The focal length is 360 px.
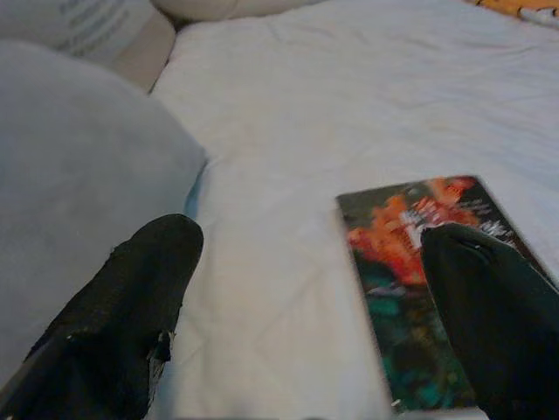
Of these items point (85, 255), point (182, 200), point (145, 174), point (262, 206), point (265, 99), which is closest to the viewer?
point (85, 255)

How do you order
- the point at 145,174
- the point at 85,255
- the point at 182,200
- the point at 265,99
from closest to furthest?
the point at 85,255 < the point at 145,174 < the point at 182,200 < the point at 265,99

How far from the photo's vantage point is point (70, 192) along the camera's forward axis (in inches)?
8.40

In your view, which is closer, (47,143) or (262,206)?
(47,143)

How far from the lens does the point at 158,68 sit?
723mm

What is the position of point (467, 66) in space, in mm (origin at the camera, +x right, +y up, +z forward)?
(305, 239, 582)

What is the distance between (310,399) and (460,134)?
363 mm

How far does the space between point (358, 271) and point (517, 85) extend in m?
0.43

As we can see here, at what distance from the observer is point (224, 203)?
392 mm

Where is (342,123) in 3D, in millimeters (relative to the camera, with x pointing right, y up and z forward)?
(84, 121, 492)

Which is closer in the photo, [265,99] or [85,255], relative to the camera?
[85,255]

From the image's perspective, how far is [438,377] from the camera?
0.750 ft

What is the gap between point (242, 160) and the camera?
0.45 m

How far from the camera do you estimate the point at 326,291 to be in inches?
11.53

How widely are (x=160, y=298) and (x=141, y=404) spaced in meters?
0.02

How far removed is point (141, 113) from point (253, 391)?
25.5 centimetres

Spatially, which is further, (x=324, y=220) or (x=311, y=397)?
(x=324, y=220)

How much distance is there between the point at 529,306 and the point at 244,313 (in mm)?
244

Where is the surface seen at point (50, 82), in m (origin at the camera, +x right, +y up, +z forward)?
(-0.175, 0.098, 0.270)

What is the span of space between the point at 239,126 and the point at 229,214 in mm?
192

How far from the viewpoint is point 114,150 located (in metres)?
0.26

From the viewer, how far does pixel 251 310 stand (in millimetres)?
289

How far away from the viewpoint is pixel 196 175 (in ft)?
1.36
